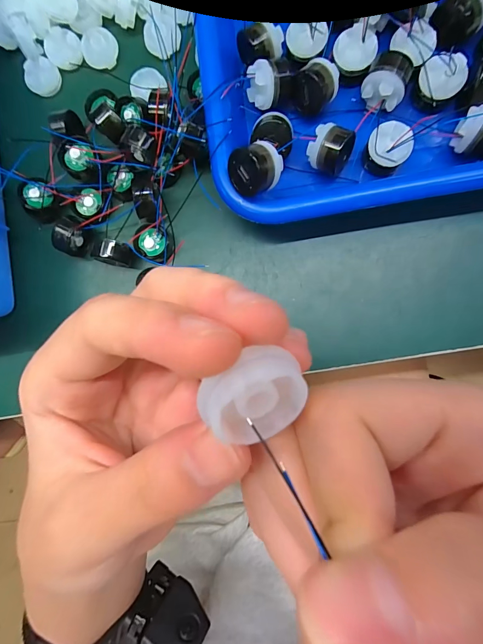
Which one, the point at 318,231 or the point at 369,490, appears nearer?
the point at 369,490

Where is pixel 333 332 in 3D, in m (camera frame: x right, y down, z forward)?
(0.051, 0.006, 0.186)

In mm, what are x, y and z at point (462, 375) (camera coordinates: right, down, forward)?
(575, 140, 872)

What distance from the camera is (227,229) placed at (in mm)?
196

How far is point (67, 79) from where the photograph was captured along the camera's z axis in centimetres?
21.1

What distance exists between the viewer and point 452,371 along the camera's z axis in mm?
881

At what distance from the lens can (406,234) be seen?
18.1 cm

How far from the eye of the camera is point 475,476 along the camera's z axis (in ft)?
0.238

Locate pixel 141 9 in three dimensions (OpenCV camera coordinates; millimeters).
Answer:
(-58, -182, 194)

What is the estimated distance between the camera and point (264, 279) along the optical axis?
19.0 centimetres

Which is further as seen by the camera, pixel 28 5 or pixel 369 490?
pixel 28 5

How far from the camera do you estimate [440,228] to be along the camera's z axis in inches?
7.08

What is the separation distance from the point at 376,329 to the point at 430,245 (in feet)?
0.178

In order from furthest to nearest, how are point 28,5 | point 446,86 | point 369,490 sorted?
point 28,5 → point 446,86 → point 369,490

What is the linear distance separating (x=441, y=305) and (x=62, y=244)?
21.2 cm

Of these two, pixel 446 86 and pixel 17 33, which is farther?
pixel 17 33

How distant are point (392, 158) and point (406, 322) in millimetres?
85

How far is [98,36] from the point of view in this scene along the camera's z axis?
0.649 ft

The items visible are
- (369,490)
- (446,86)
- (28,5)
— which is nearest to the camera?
(369,490)

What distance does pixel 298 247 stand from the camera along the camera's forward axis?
18.9 centimetres

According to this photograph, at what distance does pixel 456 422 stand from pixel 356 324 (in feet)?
0.381

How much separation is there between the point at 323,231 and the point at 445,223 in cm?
6.4

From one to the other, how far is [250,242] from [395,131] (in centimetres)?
9.0
